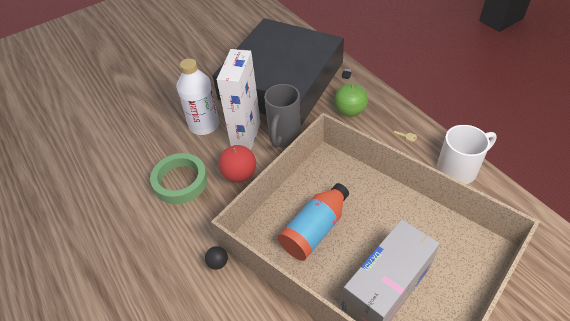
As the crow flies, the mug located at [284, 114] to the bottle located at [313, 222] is 22 centimeters.
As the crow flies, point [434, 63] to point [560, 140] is 64 centimeters.
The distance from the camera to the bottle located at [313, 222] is 74 centimeters.
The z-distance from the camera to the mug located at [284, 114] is 85 centimeters.
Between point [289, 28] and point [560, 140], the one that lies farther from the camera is point [560, 140].
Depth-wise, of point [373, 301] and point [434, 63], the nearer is point [373, 301].
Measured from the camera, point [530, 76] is 211 centimeters away.
